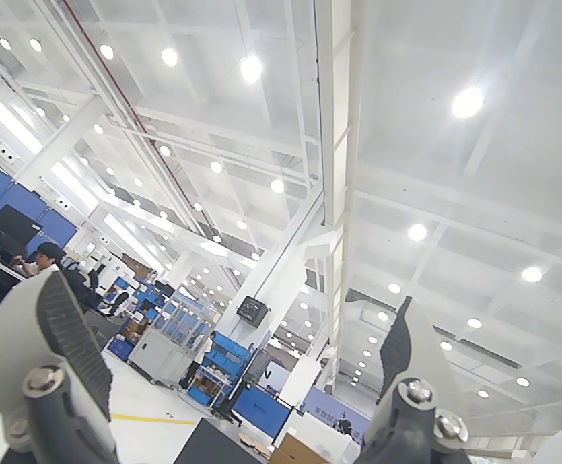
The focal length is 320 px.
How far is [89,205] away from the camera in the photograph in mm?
7049

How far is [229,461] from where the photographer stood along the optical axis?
3.381ft

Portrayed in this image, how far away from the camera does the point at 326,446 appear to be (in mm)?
1061

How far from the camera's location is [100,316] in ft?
13.927

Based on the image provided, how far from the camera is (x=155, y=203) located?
24.557ft

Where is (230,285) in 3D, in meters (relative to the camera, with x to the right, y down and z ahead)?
(-1.147, 1.209, 7.280)

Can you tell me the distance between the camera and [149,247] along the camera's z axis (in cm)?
719.0

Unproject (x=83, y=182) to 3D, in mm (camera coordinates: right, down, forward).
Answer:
(-4471, -1182, 7025)

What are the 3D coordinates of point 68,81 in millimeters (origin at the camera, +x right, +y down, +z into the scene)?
(-4112, -2955, 6133)

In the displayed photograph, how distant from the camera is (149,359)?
5.790 meters

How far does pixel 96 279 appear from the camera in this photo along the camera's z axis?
13.795ft

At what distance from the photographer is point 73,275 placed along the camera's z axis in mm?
3689
